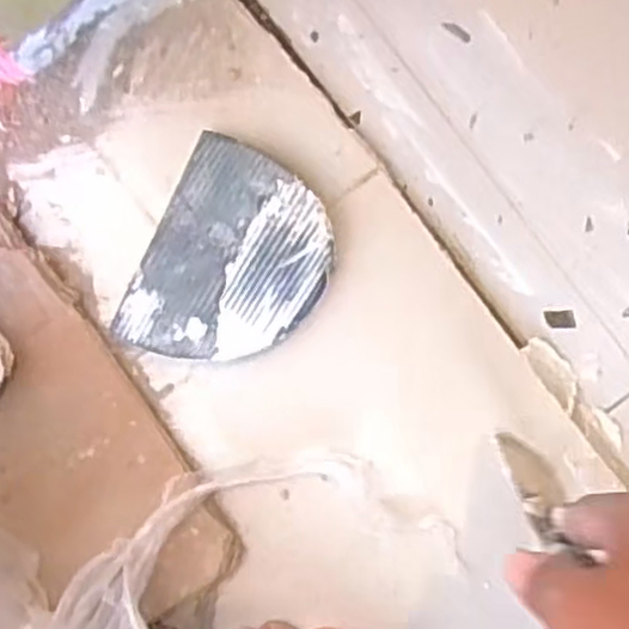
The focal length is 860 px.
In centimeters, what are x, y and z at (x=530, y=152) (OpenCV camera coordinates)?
(10.7, -8.0, 43.3)

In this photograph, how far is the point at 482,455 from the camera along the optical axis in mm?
423

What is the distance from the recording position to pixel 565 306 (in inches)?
17.07

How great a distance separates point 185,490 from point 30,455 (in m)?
0.078

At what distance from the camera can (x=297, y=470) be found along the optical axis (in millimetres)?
418

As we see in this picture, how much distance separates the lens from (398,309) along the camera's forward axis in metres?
0.420

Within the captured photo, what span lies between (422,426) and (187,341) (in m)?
0.122

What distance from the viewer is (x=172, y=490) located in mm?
401

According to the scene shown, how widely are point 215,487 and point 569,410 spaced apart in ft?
0.582

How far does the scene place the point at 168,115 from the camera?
414 millimetres

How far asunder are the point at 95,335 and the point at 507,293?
0.669 feet

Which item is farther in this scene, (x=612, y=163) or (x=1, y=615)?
(x=612, y=163)

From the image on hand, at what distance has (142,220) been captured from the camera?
1.354ft

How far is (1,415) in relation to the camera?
1.333 ft

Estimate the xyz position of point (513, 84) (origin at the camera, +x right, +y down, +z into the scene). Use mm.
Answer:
(98, -114, 432)

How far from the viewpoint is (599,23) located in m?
0.432

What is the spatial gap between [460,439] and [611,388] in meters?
0.081

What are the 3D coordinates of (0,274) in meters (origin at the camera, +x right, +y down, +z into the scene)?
(-0.151, -0.019, 0.407)

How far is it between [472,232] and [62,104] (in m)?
0.211
